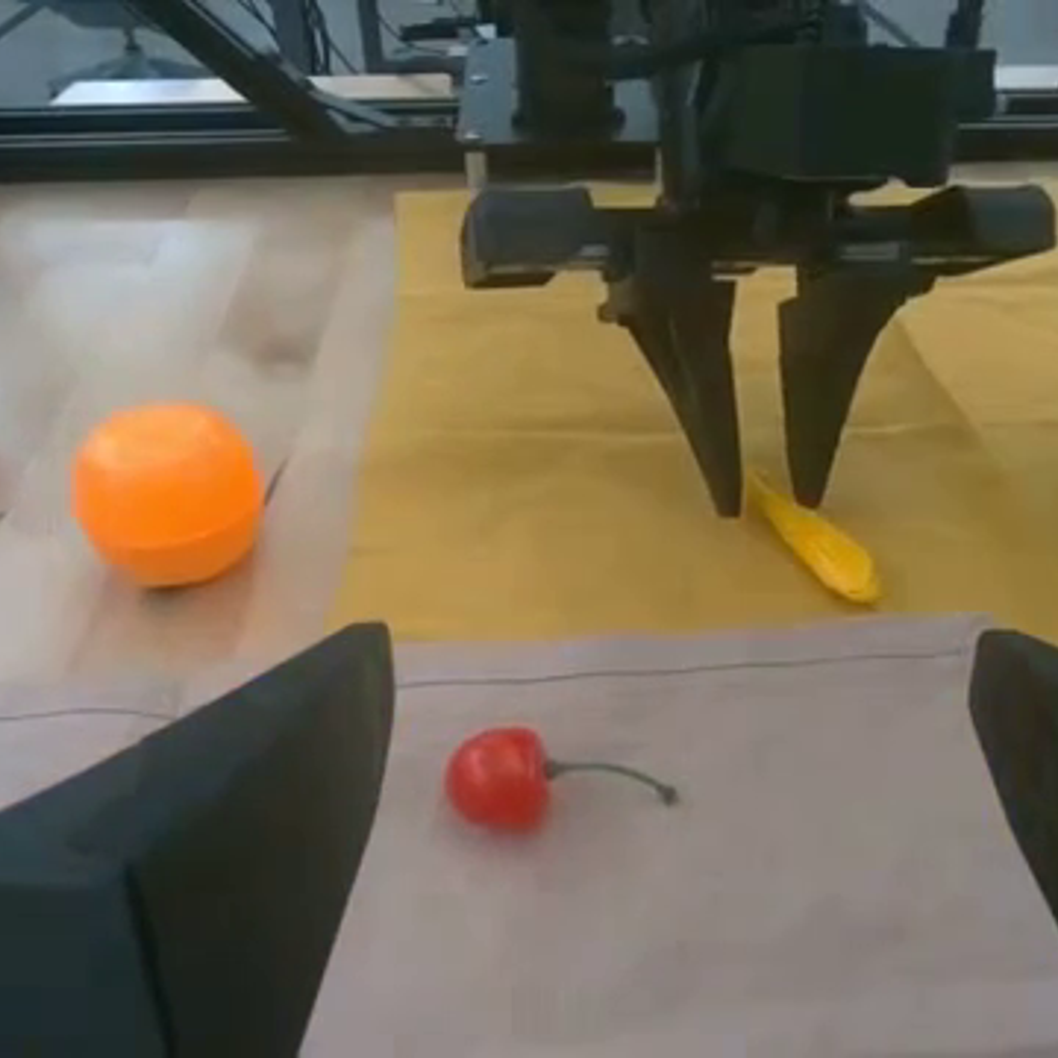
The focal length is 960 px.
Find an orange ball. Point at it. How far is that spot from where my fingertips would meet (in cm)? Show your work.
Where the fingertips would meet: at (694, 685), depth ≈ 10.9 cm
Orange ball: at (166, 474), depth ≈ 27.0 cm
Ahead = object depth - fingertip depth = 27.0 - 10.9 = 16.1 cm
Right of the fingertips ≈ -13.4 cm
Down from the fingertips ≈ -3.2 cm
Straight-line distance = √(ahead² + right² + down²) = √(16.1² + (-13.4)² + (-3.2)²) = 21.2 cm
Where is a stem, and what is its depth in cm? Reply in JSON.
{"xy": [556, 765], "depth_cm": 23.7}
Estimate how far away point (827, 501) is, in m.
0.32
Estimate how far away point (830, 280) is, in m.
0.29
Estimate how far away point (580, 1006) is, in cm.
20.2
